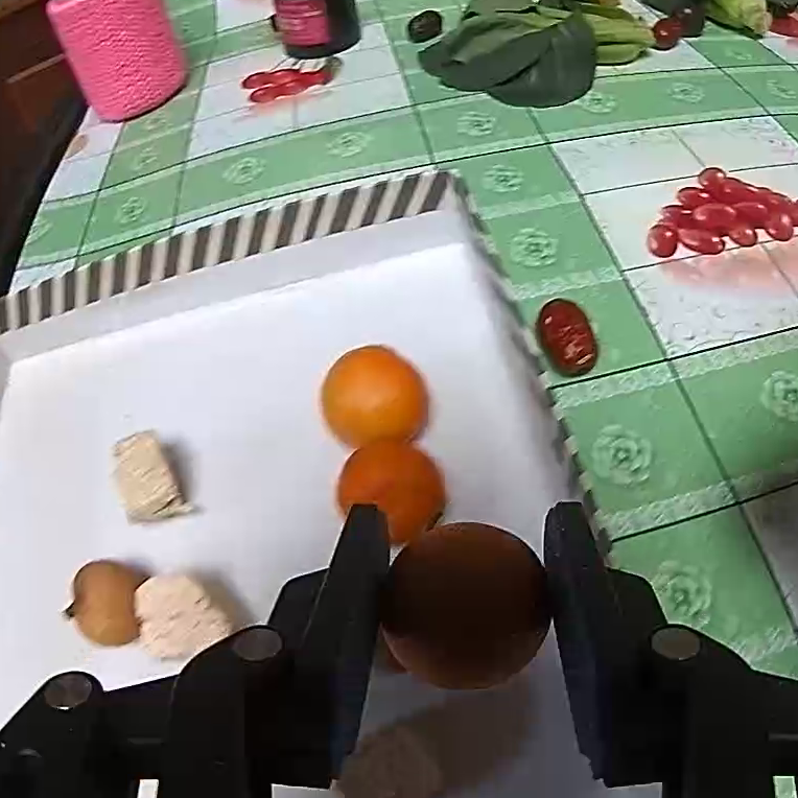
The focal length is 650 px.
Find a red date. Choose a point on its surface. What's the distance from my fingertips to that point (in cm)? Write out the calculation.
Where the fingertips would meet: pixel (463, 523), depth ≈ 13.1 cm
Red date: pixel (561, 324), depth ≈ 22.2 cm
Forward = object depth − fingertip depth = 22.2 − 13.1 = 9.1 cm
Right of the fingertips ≈ 3.4 cm
Down from the fingertips ≈ -4.6 cm
Total distance = √(forward² + right² + down²) = √(9.1² + 3.4² + (-4.6)²) = 10.7 cm
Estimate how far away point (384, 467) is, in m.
0.174
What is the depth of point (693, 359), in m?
0.224
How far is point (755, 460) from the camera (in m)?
0.197
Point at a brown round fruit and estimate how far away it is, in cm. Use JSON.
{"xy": [463, 611], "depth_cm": 9.9}
